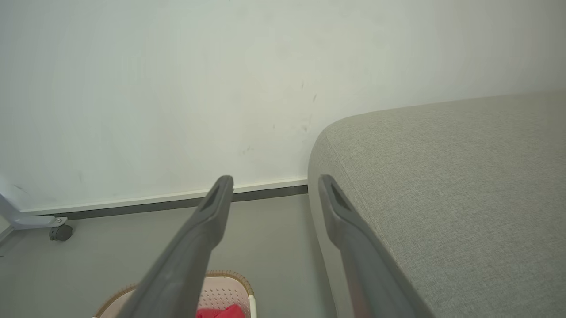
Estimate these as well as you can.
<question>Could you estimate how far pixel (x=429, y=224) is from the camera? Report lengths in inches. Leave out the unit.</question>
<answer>8.7</answer>
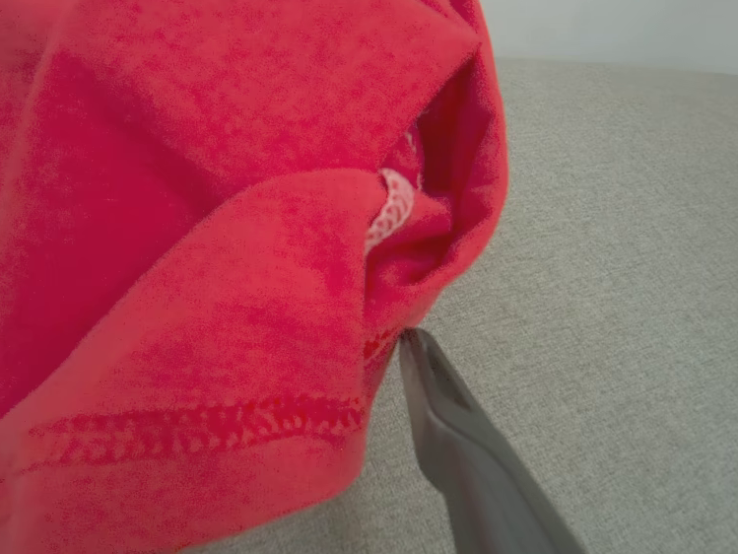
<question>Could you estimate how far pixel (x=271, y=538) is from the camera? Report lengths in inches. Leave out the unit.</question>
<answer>3.9</answer>
